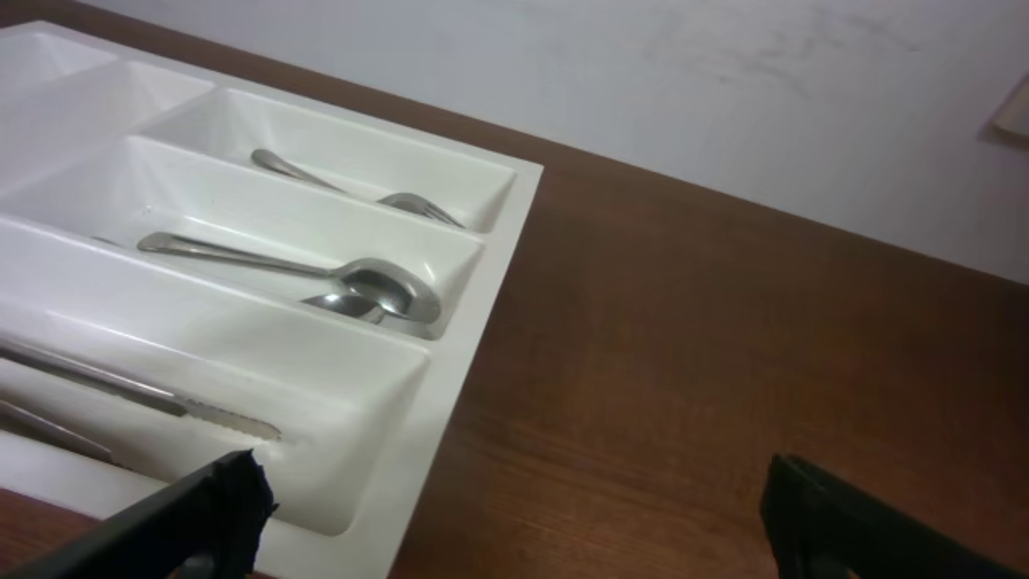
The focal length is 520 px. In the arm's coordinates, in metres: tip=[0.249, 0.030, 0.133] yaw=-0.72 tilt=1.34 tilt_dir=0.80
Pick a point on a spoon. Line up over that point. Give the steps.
Spoon: at (370, 275)
Spot straight below the gripper: below the picture
Offset right in the picture ≈ -0.064 m
Offset up in the picture ≈ 0.211 m
Picture right, in the arm's axes = (cos(yaw), sin(yaw)) = (cos(-0.72), sin(-0.72)) = (0.752, -0.659)
Picture up, in the arm's axes = (-sin(yaw), cos(yaw)) = (0.659, 0.752)
Move = offset right × picture right + offset up × picture up = -0.064 × (0.752, -0.659) + 0.211 × (0.659, 0.752) = (0.091, 0.201) m
Target = tip + move = (0.249, 0.030) + (0.091, 0.201) = (0.340, 0.231) m
Distance to move = √(0.091² + 0.201²) = 0.221 m
Already lined up (within 0.02 m)? 0.221 ≥ 0.02, so no
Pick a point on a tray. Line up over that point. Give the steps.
Tray: at (134, 129)
Spot straight below the gripper: below the picture
Offset right in the picture ≈ -0.237 m
Offset up in the picture ≈ 0.279 m
Picture right, in the arm's axes = (cos(yaw), sin(yaw)) = (cos(-0.72), sin(-0.72)) = (0.752, -0.659)
Picture up, in the arm's axes = (-sin(yaw), cos(yaw)) = (0.659, 0.752)
Move = offset right × picture right + offset up × picture up = -0.237 × (0.752, -0.659) + 0.279 × (0.659, 0.752) = (0.006, 0.366) m
Target = tip + move = (0.249, 0.030) + (0.006, 0.366) = (0.255, 0.396) m
Distance to move = √(0.006² + 0.366²) = 0.366 m
Already lined up (within 0.02 m)? 0.366 ≥ 0.02, so no
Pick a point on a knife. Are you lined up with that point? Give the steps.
Knife: at (76, 370)
Spot straight below the gripper: below the picture
Offset right in the picture ≈ -0.186 m
Offset up in the picture ≈ 0.118 m
Picture right, in the arm's axes = (cos(yaw), sin(yaw)) = (cos(-0.72), sin(-0.72)) = (0.752, -0.659)
Picture up, in the arm's axes = (-sin(yaw), cos(yaw)) = (0.659, 0.752)
Move = offset right × picture right + offset up × picture up = -0.186 × (0.752, -0.659) + 0.118 × (0.659, 0.752) = (-0.062, 0.211) m
Target = tip + move = (0.249, 0.030) + (-0.062, 0.211) = (0.187, 0.241) m
Distance to move = √((-0.062)² + 0.211²) = 0.220 m
Lined up (within 0.02 m)? 0.220 ≥ 0.02, so no
